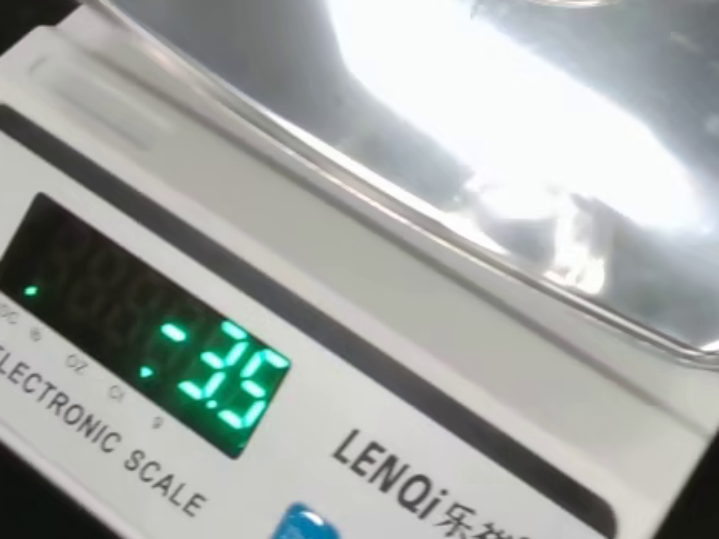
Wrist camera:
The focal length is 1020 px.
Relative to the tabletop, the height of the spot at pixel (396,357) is 57 mm.
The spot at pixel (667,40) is 72 mm above the tabletop.
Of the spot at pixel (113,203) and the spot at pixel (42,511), the spot at pixel (42,511) is lower.
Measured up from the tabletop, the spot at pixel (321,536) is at 42 mm.
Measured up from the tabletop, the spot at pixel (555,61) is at 72 mm.
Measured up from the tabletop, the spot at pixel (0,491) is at 0 mm.
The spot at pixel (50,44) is 58 mm above the tabletop.
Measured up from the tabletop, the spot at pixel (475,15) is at 72 mm.
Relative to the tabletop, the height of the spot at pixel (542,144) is 72 mm.
